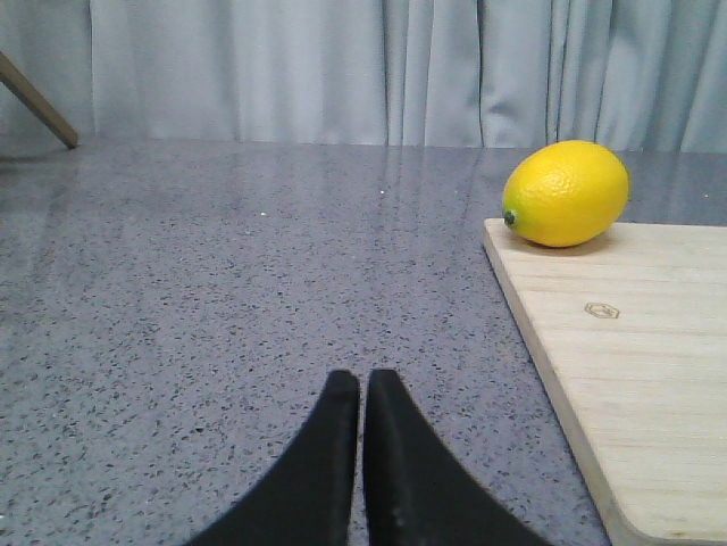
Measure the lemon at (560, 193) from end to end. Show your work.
Actual size ≈ 7.7 cm
Edges: (503, 193), (628, 193)
Apparent size = 628 − 503 = 125 px
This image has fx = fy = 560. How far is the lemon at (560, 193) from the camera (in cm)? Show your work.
Depth = focal length × actual size ÷ apparent size = 560 × 7.7 ÷ 125 = 34.5 cm
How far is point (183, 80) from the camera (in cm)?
68.6
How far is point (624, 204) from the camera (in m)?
0.36
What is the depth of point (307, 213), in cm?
47.5
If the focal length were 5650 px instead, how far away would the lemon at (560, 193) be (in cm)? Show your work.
Depth = focal length × actual size ÷ apparent size = 5650 × 7.7 ÷ 125 = 348.0 cm
